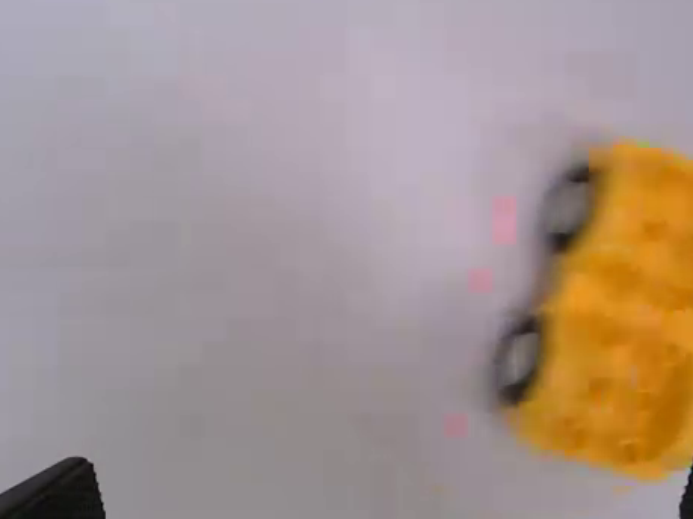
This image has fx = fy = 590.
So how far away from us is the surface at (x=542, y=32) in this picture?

approximately 18.1 cm

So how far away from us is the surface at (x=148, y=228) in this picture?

approximately 18.3 cm

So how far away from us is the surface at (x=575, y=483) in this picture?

approximately 18.8 cm

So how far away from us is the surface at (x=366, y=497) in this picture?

approximately 18.8 cm

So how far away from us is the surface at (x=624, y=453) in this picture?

approximately 16.3 cm

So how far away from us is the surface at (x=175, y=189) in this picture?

approximately 18.3 cm

